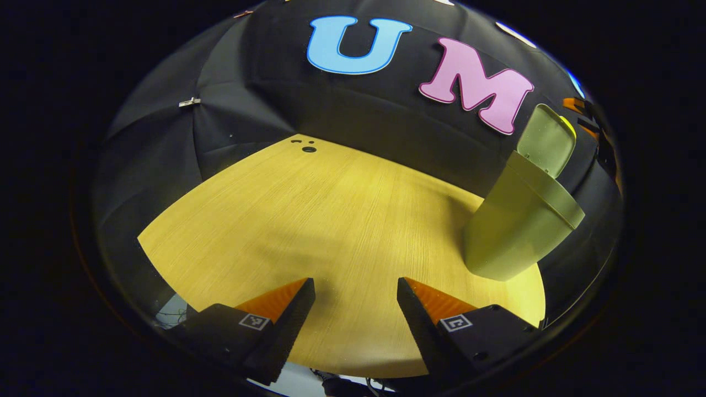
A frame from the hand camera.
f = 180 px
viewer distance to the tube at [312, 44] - tube not visible
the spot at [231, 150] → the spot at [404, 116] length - 73.3 cm
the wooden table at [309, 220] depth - 35.6 cm
